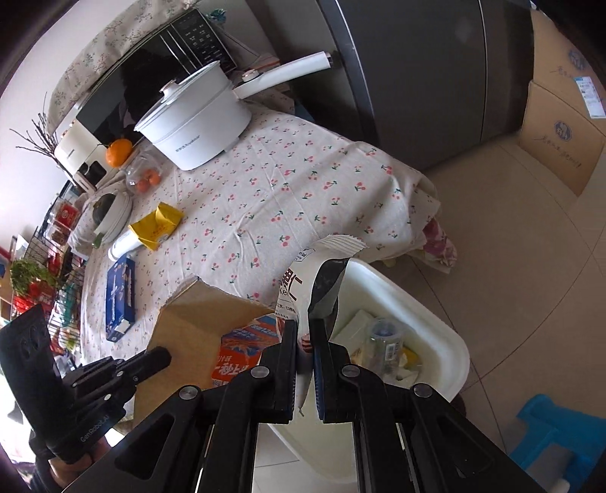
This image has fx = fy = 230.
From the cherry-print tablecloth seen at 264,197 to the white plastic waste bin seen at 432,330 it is 0.275 meters.
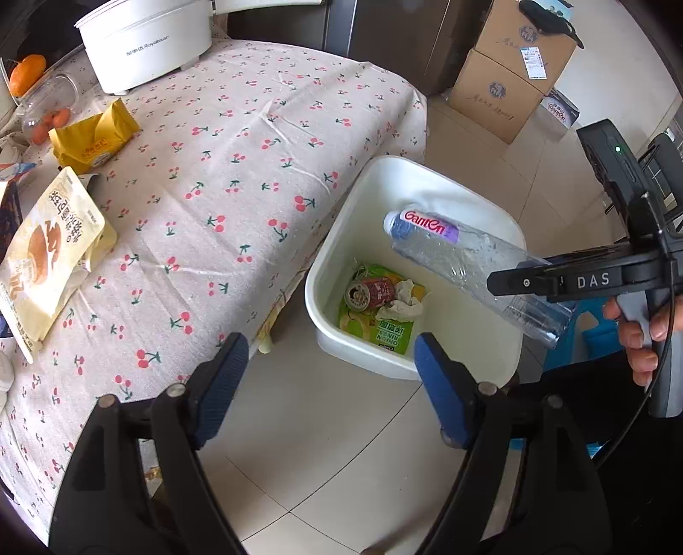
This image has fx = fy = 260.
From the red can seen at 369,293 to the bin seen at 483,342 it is 0.219 meters.
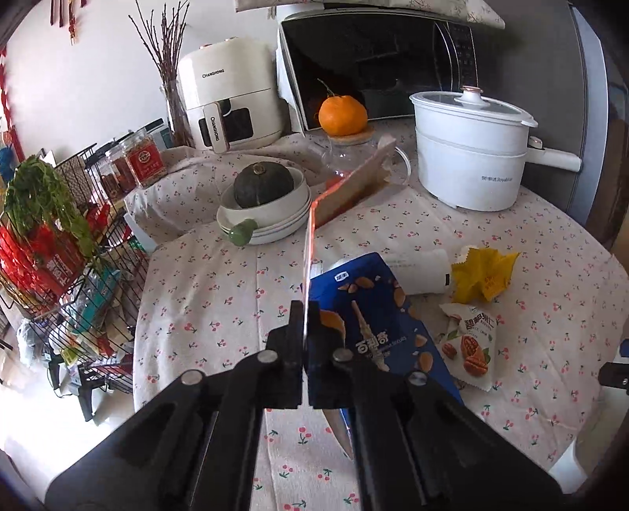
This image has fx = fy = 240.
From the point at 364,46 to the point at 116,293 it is 0.693 meters.
